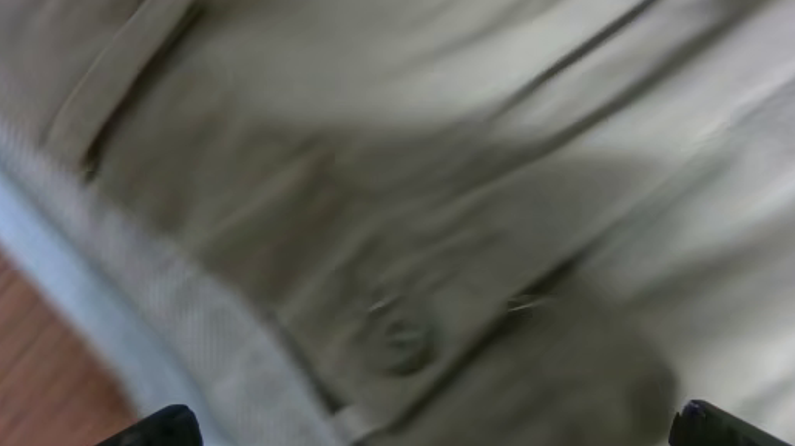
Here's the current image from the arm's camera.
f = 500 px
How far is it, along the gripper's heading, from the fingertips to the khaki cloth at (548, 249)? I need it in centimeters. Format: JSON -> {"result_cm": 3.4}
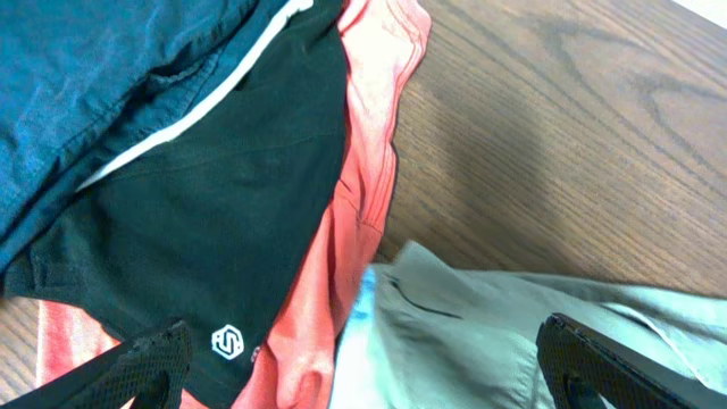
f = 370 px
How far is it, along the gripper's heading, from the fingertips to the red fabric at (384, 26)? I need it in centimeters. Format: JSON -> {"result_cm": 23.4}
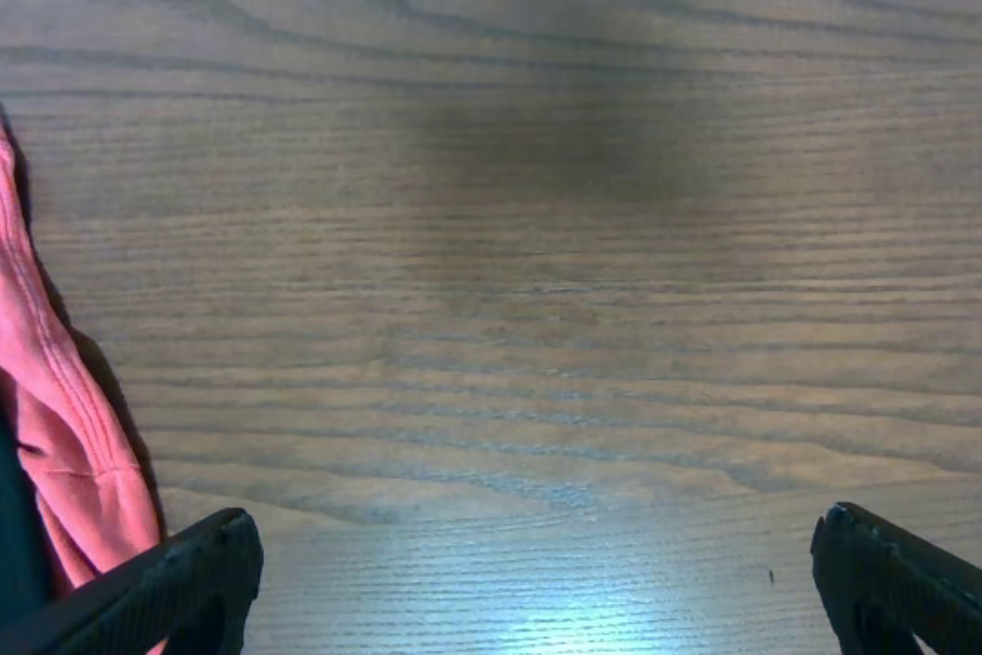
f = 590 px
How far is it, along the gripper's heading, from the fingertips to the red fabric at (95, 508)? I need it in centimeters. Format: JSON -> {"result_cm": 11.1}
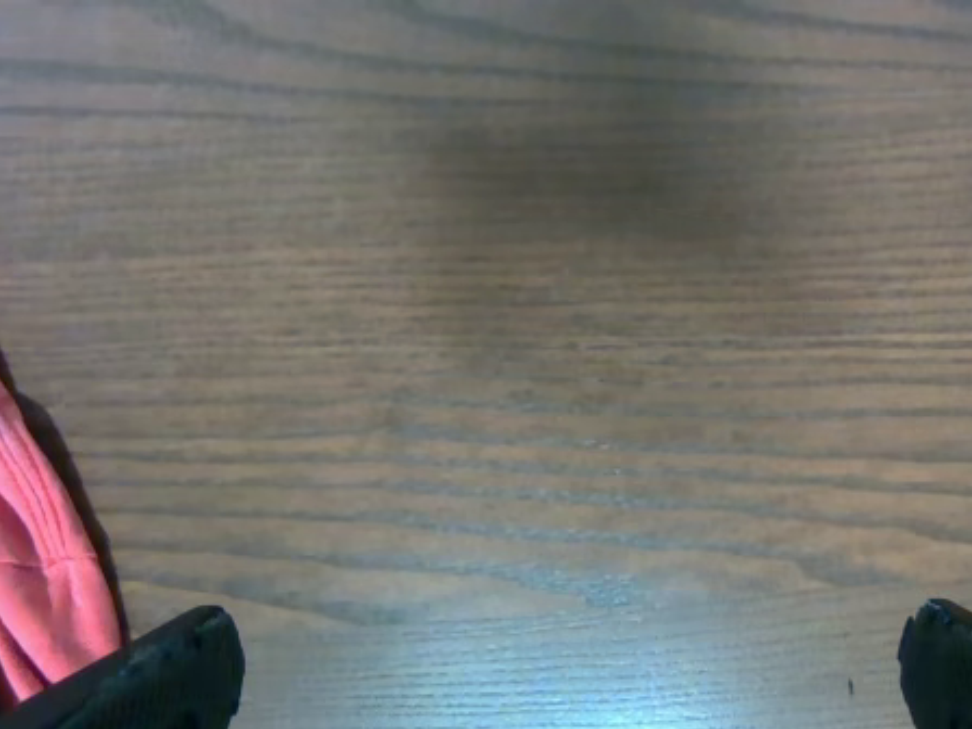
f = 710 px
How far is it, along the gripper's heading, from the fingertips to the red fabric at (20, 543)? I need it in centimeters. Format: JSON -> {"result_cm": 12.3}
